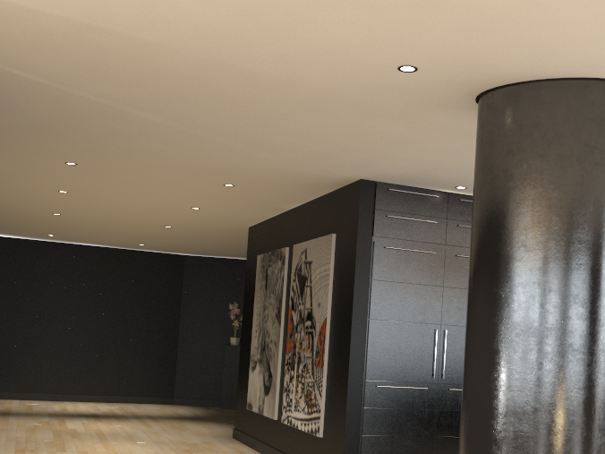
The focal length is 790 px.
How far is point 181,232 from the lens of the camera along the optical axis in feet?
37.6

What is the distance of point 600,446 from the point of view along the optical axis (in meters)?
3.79

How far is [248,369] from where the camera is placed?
9.70 meters

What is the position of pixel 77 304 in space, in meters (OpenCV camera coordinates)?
(-3.91, 1.35, 13.91)

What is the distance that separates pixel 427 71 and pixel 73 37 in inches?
70.4

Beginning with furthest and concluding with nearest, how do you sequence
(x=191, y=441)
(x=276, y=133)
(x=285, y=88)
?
(x=191, y=441)
(x=276, y=133)
(x=285, y=88)

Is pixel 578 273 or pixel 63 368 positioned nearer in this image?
pixel 578 273

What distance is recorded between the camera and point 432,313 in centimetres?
696

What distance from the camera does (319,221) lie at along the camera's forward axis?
781 centimetres

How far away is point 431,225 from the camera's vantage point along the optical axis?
7.05 meters

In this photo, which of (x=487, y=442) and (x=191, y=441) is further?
(x=191, y=441)

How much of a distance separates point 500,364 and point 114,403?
36.0 ft

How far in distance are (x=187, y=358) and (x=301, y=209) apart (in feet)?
22.4

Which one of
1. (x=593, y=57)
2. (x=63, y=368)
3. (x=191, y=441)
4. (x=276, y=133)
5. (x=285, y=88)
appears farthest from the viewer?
(x=63, y=368)

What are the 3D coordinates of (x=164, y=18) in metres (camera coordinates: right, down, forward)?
(-0.63, -0.95, 3.78)

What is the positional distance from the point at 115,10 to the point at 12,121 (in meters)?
2.48

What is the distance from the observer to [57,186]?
27.7ft

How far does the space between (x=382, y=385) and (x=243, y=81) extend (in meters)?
3.23

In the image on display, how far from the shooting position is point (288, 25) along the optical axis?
12.2 feet

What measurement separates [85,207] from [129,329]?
489cm

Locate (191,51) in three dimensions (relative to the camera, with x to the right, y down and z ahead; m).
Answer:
(-0.56, -0.89, 4.17)

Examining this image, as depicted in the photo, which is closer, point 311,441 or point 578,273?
point 578,273

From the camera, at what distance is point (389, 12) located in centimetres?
350
